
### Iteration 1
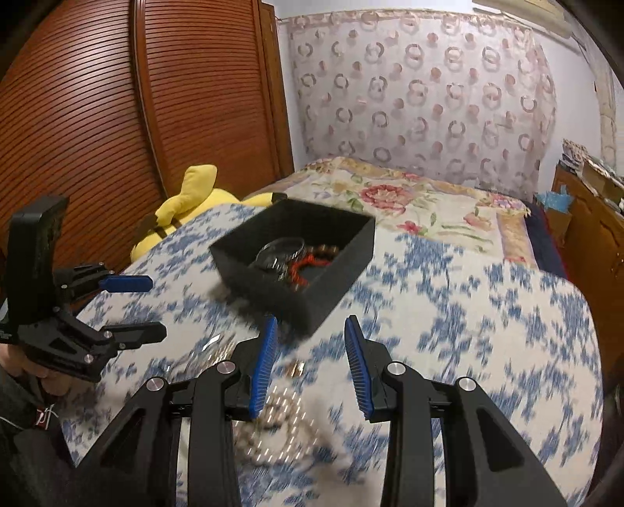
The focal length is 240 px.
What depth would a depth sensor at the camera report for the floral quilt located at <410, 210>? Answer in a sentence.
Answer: Measured from the camera, the floral quilt located at <410, 210> is 93.9 cm away.
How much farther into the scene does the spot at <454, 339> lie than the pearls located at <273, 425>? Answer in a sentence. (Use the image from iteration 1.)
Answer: The depth of the spot at <454, 339> exceeds that of the pearls located at <273, 425> by 3.4 cm.

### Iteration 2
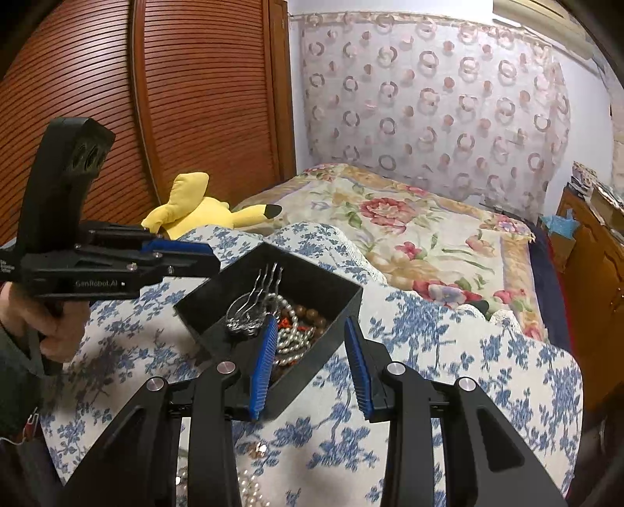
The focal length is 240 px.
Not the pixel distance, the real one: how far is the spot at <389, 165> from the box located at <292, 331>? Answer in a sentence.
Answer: Measured in 3D, the distance from the spot at <389, 165> to the box located at <292, 331> is 198.2 cm.
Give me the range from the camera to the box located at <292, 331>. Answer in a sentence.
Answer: The camera sees the box located at <292, 331> at a depth of 22.4 cm.
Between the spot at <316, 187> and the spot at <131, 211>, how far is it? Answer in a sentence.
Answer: The spot at <131, 211> and the spot at <316, 187> are 86.4 cm apart.
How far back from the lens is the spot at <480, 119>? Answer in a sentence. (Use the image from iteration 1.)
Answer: The distance between the lens and the spot at <480, 119> is 125.5 cm.
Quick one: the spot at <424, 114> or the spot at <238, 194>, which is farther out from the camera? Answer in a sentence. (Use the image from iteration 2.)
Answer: Ranking the spot at <238, 194> and the spot at <424, 114> by depth, the farther comes out as the spot at <424, 114>.
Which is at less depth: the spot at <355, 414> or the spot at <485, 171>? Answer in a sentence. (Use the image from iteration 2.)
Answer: Comparing the spot at <355, 414> and the spot at <485, 171>, the smaller distance from the camera belongs to the spot at <355, 414>.
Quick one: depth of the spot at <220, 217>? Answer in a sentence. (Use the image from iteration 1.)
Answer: The spot at <220, 217> sits 42.2 cm from the camera.
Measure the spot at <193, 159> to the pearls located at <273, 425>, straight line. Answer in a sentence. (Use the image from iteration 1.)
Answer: A string stretched from the spot at <193, 159> to the pearls located at <273, 425> would measure 100.9 cm.
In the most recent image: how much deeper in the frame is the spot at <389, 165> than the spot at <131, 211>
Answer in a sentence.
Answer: Subtracting the depth of the spot at <131, 211> from that of the spot at <389, 165> gives 115.6 cm.
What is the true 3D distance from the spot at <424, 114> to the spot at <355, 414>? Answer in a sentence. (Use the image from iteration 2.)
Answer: distance from the spot at <424, 114> to the spot at <355, 414> is roughly 198.3 cm
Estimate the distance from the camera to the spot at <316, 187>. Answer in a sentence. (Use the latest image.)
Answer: The spot at <316, 187> sits 117.6 cm from the camera.
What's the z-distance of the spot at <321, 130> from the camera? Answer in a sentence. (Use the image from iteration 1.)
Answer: The distance from the camera to the spot at <321, 130> is 201.5 cm.
